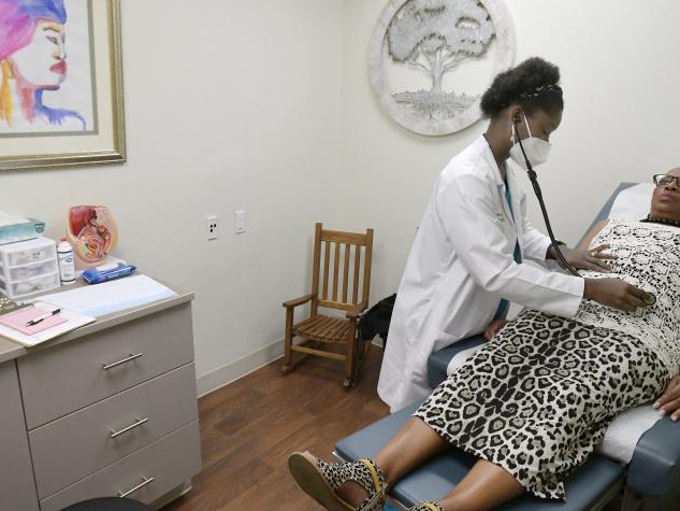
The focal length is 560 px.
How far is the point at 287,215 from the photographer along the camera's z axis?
2947 millimetres

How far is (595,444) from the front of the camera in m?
1.26

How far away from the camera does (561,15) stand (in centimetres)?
230

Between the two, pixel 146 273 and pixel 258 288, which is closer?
pixel 146 273

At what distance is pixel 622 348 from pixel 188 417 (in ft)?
4.55

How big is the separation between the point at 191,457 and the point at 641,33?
231 centimetres

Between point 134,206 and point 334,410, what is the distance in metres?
1.25

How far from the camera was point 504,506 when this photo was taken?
1.15 meters

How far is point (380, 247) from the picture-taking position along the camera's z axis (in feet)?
10.1

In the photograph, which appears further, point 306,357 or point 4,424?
point 306,357

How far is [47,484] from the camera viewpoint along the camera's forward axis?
1.56 metres

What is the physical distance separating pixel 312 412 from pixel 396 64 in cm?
174

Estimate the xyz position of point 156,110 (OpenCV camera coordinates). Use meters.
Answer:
(-0.72, -0.57, 2.28)

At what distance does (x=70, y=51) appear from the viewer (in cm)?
198

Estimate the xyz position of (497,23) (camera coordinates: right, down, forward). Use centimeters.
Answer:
(69, -101, 243)

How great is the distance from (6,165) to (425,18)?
73.3 inches

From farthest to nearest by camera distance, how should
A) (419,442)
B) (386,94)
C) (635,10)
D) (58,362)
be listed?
1. (386,94)
2. (635,10)
3. (58,362)
4. (419,442)

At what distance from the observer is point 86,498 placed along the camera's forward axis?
168 cm

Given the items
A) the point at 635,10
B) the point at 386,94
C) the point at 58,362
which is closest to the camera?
the point at 58,362

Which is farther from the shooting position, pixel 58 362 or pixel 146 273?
pixel 146 273

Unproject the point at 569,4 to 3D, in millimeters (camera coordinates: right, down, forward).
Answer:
(945, -1023, 2275)

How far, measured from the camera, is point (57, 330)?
4.92 feet

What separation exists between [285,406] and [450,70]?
175 centimetres
